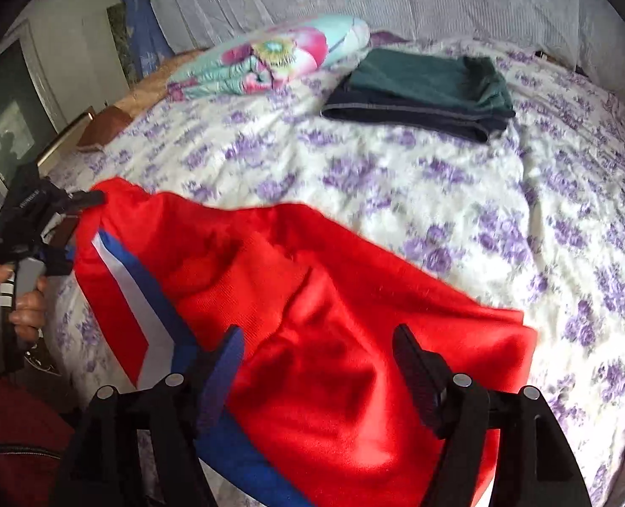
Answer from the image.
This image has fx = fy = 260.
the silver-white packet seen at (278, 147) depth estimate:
no silver-white packet in view
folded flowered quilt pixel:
(268, 55)
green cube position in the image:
not in this picture
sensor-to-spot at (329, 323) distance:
0.152 m
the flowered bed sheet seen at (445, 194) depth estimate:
0.208 m
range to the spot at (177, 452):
0.043 m
